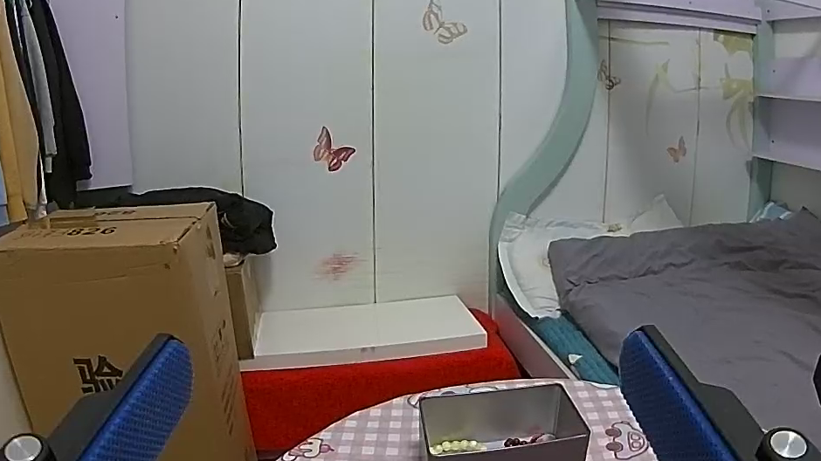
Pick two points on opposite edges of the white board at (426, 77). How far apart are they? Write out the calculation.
Real span ≈ 38.5 cm
Opposite edges: (374, 77), (498, 77)
Span in the image = 498 − 374 = 124 px
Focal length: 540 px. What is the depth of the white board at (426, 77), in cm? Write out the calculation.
Depth = focal length × real span ÷ span in the image = 540 × 38.5 ÷ 124 = 167.7 cm
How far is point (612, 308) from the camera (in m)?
1.251
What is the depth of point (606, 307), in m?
1.254
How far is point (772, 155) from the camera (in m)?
1.752
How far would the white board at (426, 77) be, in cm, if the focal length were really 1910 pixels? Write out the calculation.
Depth = focal length × real span ÷ span in the image = 1910 × 38.5 ÷ 124 = 593.0 cm
